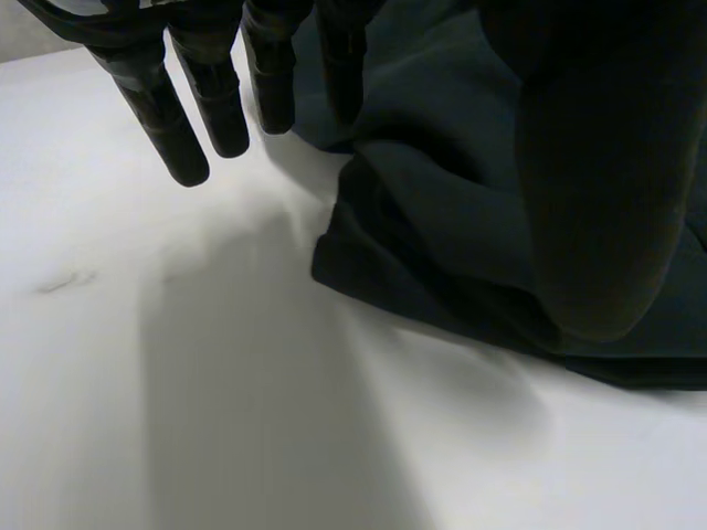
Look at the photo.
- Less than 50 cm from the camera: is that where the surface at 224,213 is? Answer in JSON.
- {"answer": true}
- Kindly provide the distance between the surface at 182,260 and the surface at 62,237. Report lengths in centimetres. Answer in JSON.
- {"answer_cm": 7.7}
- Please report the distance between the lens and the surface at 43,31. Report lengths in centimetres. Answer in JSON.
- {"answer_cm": 58.0}
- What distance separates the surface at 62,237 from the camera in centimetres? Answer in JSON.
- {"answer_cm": 22.4}
